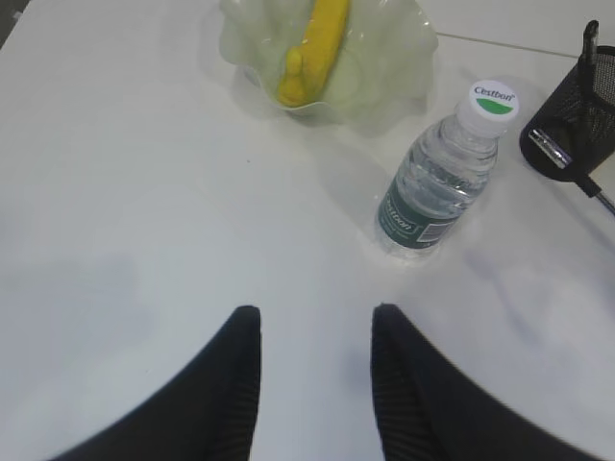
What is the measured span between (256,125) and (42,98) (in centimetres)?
20.2

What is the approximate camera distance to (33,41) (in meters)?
0.49

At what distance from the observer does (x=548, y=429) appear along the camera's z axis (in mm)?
359

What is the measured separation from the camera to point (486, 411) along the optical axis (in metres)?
0.07

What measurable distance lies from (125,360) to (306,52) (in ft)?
1.03

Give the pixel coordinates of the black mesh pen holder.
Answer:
[577, 107]

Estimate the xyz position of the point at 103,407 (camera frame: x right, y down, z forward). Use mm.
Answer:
(-142, 134, 331)

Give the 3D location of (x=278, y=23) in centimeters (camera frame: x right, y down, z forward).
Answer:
(-3.3, -21.1, 52.4)

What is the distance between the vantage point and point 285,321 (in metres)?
0.38

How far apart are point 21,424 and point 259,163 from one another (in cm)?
27.1

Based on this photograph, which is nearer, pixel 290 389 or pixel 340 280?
pixel 290 389

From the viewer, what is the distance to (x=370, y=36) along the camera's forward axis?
528 millimetres

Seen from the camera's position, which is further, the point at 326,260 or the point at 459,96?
the point at 459,96

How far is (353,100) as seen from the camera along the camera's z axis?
49.9cm

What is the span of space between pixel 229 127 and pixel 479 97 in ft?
0.85

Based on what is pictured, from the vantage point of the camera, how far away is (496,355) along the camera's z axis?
1.254 ft

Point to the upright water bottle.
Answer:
[442,177]

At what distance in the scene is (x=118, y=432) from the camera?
6.8 cm

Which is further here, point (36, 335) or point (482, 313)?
point (482, 313)
